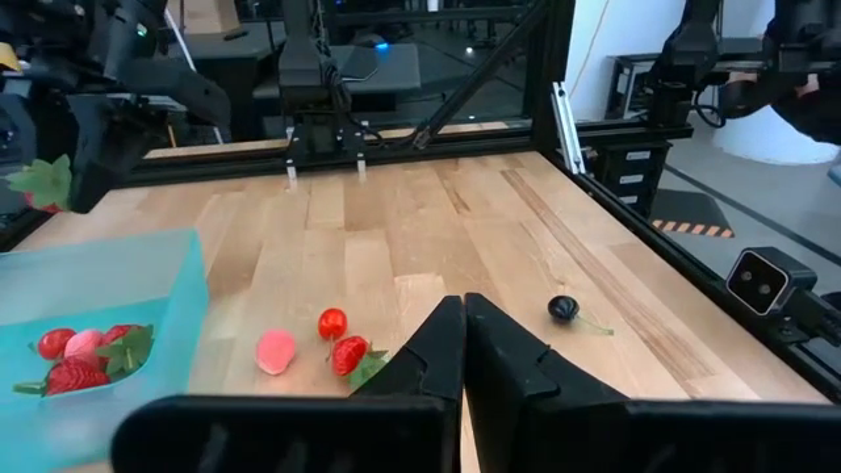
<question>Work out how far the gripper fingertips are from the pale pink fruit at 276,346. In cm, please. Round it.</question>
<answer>25 cm</answer>
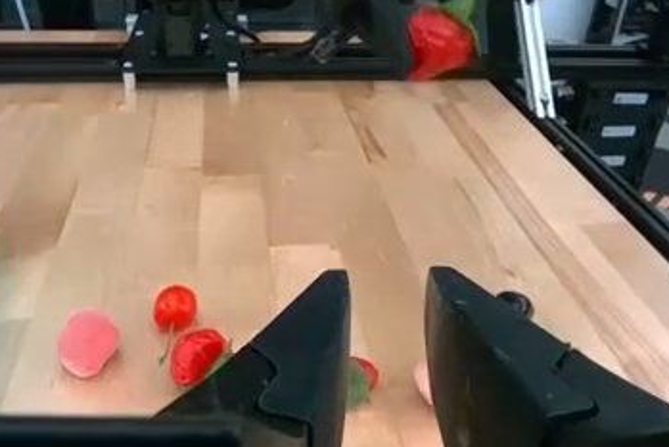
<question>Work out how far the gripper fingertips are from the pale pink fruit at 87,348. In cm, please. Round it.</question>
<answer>25 cm</answer>
